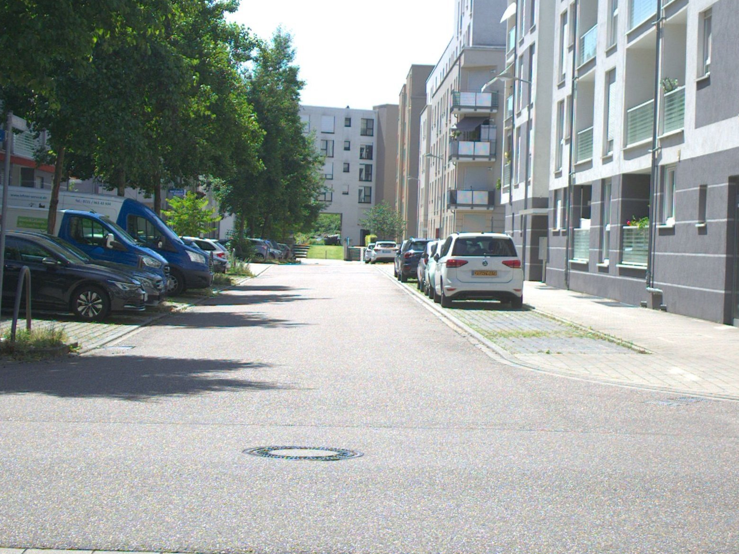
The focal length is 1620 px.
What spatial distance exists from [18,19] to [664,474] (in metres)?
14.3

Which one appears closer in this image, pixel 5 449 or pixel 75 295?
pixel 5 449

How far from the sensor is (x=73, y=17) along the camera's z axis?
67.9 ft

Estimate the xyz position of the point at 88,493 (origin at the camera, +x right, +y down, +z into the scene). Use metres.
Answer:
(-1.52, 1.16, 8.78)

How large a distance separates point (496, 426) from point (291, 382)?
4385mm

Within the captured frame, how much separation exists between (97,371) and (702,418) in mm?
6821

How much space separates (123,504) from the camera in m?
8.49

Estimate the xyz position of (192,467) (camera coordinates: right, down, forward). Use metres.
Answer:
(-1.06, 1.13, 9.69)

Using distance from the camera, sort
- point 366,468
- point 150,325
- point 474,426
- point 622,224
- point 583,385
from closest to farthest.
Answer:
point 366,468, point 474,426, point 583,385, point 150,325, point 622,224

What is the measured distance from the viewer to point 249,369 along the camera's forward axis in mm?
17956

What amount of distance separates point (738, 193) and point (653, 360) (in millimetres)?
10082

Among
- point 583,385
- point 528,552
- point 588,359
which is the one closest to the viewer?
point 528,552

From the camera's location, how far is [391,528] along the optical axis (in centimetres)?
812

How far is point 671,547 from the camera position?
794 cm

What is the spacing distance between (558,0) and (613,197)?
54.2ft

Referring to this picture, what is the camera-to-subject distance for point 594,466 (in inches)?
403

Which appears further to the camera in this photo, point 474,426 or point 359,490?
point 474,426

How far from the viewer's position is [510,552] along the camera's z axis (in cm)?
773

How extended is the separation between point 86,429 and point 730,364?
31.6 ft

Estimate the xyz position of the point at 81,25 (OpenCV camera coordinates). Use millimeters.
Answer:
(-3676, -3191, 20688)

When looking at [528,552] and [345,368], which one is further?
[345,368]

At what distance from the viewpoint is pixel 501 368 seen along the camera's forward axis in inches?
733

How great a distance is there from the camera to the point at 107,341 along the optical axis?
77.1 ft
